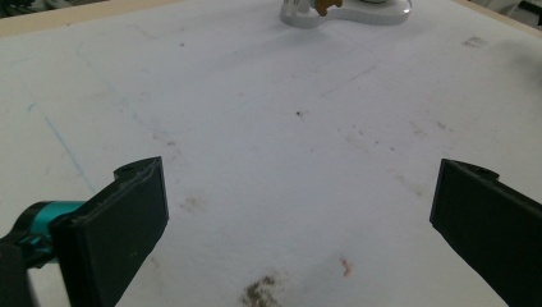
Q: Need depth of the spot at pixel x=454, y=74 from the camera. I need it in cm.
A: 35.0cm, roughly.
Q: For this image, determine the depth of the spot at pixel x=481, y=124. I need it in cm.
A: That's 28.9cm.
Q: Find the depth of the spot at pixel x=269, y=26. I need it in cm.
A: Its depth is about 36.1cm.
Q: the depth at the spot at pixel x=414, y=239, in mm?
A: Its depth is about 191mm.
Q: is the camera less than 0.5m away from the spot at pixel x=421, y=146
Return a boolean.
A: True
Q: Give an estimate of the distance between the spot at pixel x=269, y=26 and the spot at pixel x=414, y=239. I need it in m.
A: 0.300m
